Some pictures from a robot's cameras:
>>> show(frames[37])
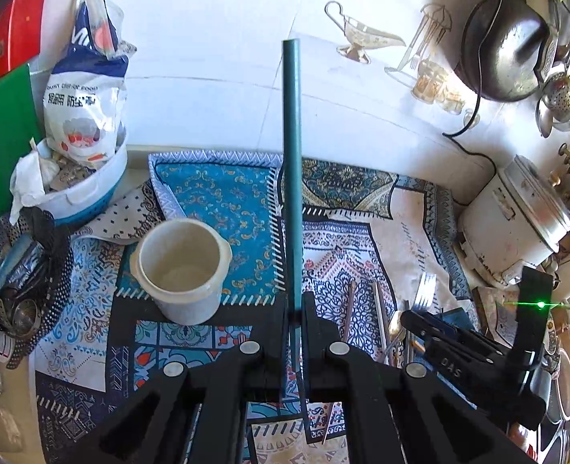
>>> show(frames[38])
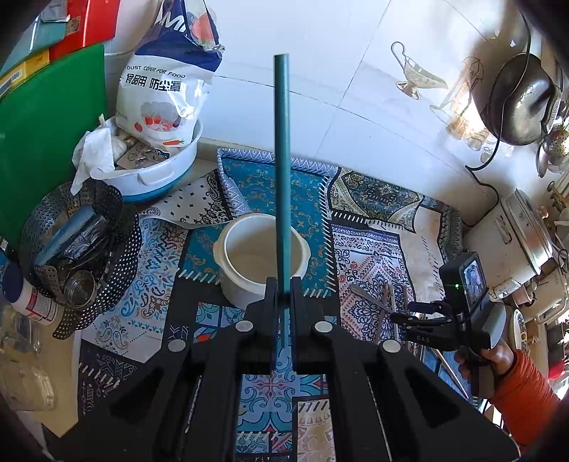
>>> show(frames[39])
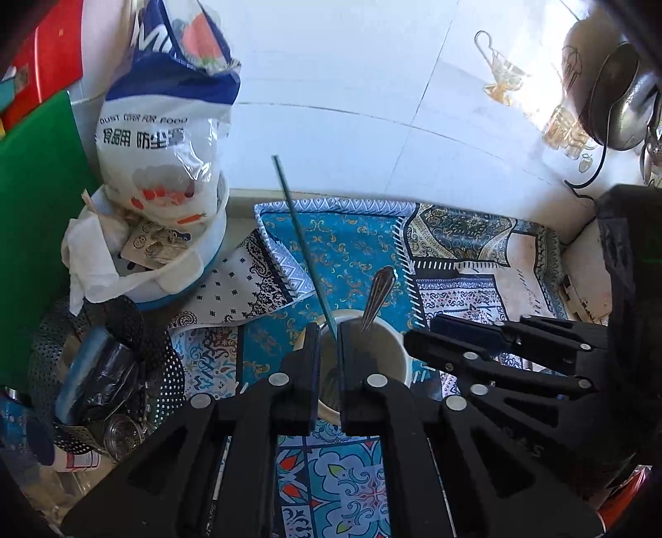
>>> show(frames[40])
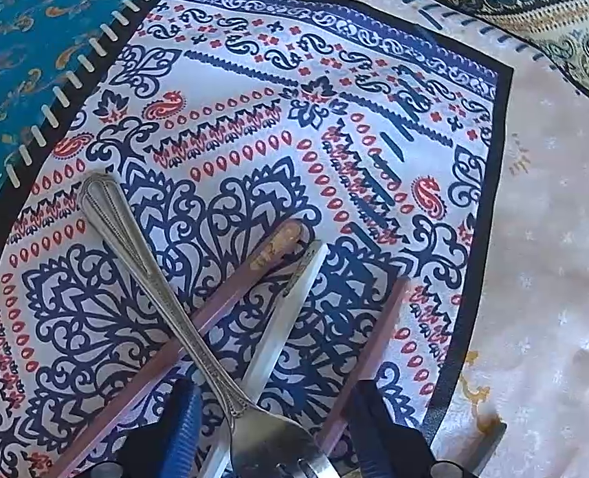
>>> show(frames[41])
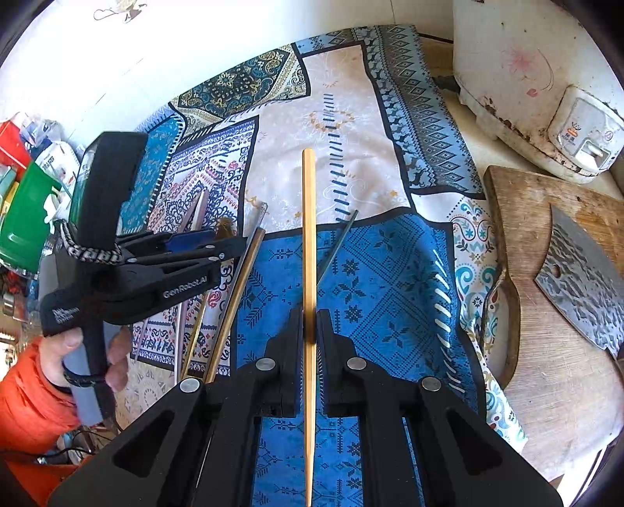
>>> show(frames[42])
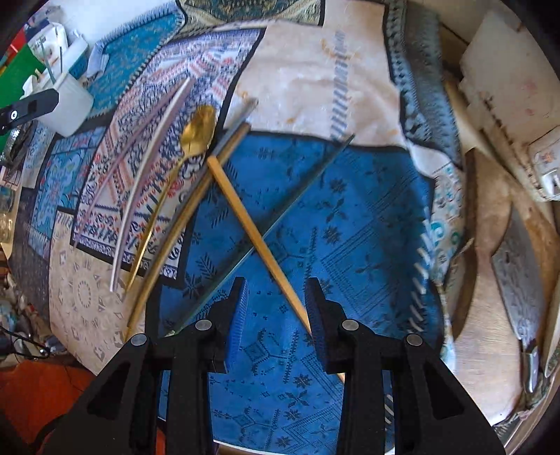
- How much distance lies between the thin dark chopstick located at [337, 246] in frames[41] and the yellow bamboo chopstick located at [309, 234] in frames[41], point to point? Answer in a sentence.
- The distance separating the thin dark chopstick located at [337, 246] in frames[41] and the yellow bamboo chopstick located at [309, 234] in frames[41] is roughly 3.2 inches.
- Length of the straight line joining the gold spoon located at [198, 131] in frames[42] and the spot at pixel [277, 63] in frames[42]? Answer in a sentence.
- From the gold spoon located at [198, 131] in frames[42] to the spot at pixel [277, 63] in frames[42] it is 4.7 inches.
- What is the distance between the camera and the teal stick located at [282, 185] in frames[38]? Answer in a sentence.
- The teal stick located at [282, 185] in frames[38] is at a depth of 3.3 inches.
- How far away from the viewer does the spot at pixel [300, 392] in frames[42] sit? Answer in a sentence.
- The scene depth at the spot at pixel [300, 392] in frames[42] is 5.2 inches.
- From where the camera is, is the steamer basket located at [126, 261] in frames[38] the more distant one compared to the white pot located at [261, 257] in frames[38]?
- no
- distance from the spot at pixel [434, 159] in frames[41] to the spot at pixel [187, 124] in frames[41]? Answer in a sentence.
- The actual distance between the spot at pixel [434, 159] in frames[41] and the spot at pixel [187, 124] in frames[41] is close to 16.6 inches.
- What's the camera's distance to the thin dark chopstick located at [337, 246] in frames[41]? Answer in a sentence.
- From the lens, the thin dark chopstick located at [337, 246] in frames[41] is about 7.9 inches away.
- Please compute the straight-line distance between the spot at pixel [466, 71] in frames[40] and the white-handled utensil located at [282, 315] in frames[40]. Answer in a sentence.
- The vector from the spot at pixel [466, 71] in frames[40] to the white-handled utensil located at [282, 315] in frames[40] has a length of 5.6 inches.
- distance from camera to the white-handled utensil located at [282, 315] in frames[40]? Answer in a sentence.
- The photo places the white-handled utensil located at [282, 315] in frames[40] at a depth of 5.3 inches.
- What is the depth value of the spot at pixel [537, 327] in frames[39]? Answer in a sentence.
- The estimated depth of the spot at pixel [537, 327] in frames[39] from the camera is 4.8 inches.
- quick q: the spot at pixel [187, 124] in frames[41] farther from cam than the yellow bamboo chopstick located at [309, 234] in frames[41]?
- yes
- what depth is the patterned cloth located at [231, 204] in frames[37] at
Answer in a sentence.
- The patterned cloth located at [231, 204] in frames[37] is at a depth of 15.7 inches.
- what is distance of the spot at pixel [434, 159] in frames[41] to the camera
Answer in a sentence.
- The depth of the spot at pixel [434, 159] in frames[41] is 8.0 inches.
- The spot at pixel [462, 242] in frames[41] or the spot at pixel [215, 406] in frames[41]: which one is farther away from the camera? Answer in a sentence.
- Of the pair the spot at pixel [462, 242] in frames[41] and the spot at pixel [215, 406] in frames[41], the one farther out is the spot at pixel [462, 242] in frames[41].
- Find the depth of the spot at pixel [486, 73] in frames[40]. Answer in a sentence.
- The camera is separated from the spot at pixel [486, 73] in frames[40] by 7.1 inches.
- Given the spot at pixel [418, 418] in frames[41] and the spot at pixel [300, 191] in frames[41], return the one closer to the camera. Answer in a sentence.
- The spot at pixel [418, 418] in frames[41] and the spot at pixel [300, 191] in frames[41] differ in depth, and the closer of them is the spot at pixel [418, 418] in frames[41].
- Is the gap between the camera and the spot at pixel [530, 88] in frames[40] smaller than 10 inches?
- yes
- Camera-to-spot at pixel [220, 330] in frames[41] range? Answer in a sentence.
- The range from the camera to the spot at pixel [220, 330] in frames[41] is 8.1 inches.
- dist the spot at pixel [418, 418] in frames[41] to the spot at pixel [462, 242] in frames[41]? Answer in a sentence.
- A straight line from the spot at pixel [418, 418] in frames[41] to the spot at pixel [462, 242] in frames[41] would be 6.3 inches long.
